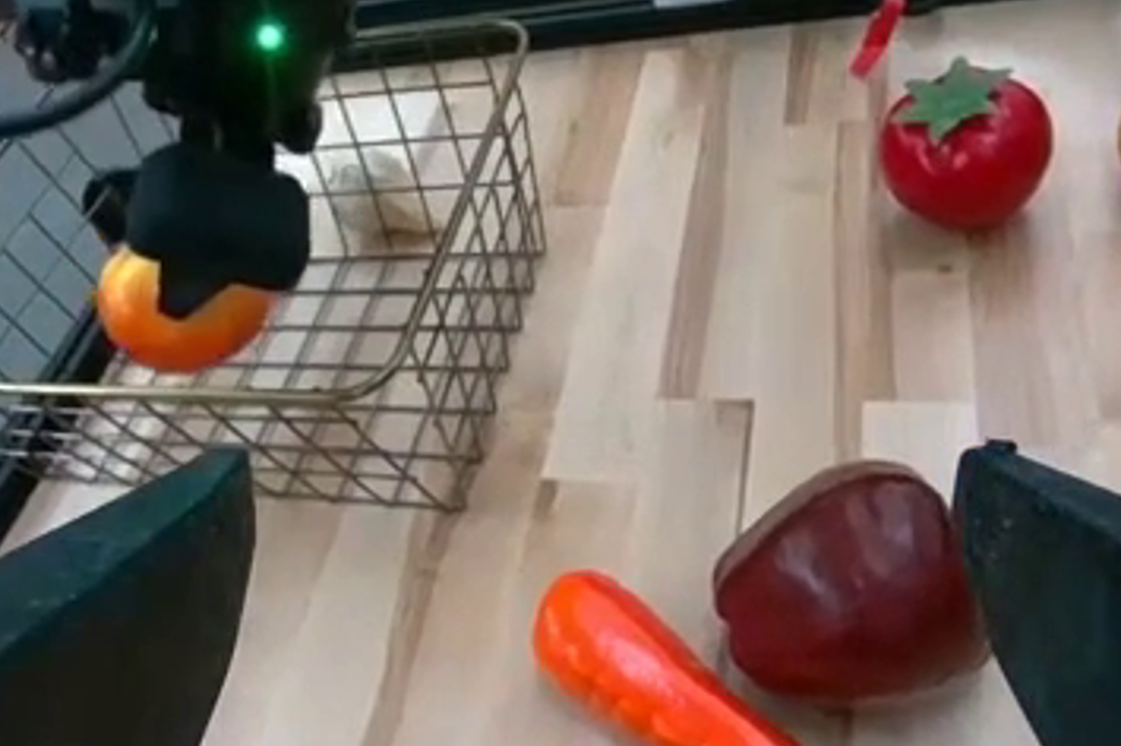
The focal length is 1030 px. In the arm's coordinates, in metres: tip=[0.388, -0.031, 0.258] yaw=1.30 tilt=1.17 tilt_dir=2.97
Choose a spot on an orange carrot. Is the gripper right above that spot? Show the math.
Orange carrot: at (715, 703)
Going straight down, the gripper lands: below the picture
Error right in the picture ≈ -0.005 m
Error up in the picture ≈ 0.085 m
Picture right, in the arm's axes = (cos(yaw), sin(yaw)) = (cos(1.30), sin(1.30)) = (0.267, 0.964)
Picture up, in the arm's axes = (-sin(yaw), cos(yaw)) = (-0.964, 0.267)
Move = error right × picture right + error up × picture up = -0.005 × (0.267, 0.964) + 0.085 × (-0.964, 0.267) = (-0.083, 0.018) m
New position = tip + move = (0.388, -0.031) + (-0.083, 0.018) = (0.305, -0.013) m
Distance to move = √((-0.083)² + 0.018²) = 0.085 m
Lined up (within 0.02 m)? 0.085 ≥ 0.02, so no
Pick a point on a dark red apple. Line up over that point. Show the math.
Dark red apple: at (851, 586)
Going straight down, the gripper lands: below the picture
Error right in the picture ≈ 0.041 m
Error up in the picture ≈ 0.098 m
Picture right, in the arm's axes = (cos(yaw), sin(yaw)) = (cos(1.30), sin(1.30)) = (0.267, 0.964)
Picture up, in the arm's axes = (-sin(yaw), cos(yaw)) = (-0.964, 0.267)
Move = error right × picture right + error up × picture up = 0.041 × (0.267, 0.964) + 0.098 × (-0.964, 0.267) = (-0.084, 0.066) m
New position = tip + move = (0.388, -0.031) + (-0.084, 0.066) = (0.304, 0.035) m
Distance to move = √((-0.084)² + 0.066²) = 0.107 m
Lined up already (within 0.02 m)? 0.107 ≥ 0.02, so no
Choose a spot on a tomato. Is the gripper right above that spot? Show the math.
Tomato: at (967, 153)
Going straight down, the gripper lands: below the picture
Error right in the picture ≈ 0.134 m
Error up in the picture ≈ 0.290 m
Picture right, in the arm's axes = (cos(yaw), sin(yaw)) = (cos(1.30), sin(1.30)) = (0.267, 0.964)
Picture up, in the arm's axes = (-sin(yaw), cos(yaw)) = (-0.964, 0.267)
Move = error right × picture right + error up × picture up = 0.134 × (0.267, 0.964) + 0.290 × (-0.964, 0.267) = (-0.244, 0.207) m
New position = tip + move = (0.388, -0.031) + (-0.244, 0.207) = (0.144, 0.176) m
Distance to move = √((-0.244)² + 0.207²) = 0.320 m
Lined up (within 0.02 m)? 0.320 ≥ 0.02, so no
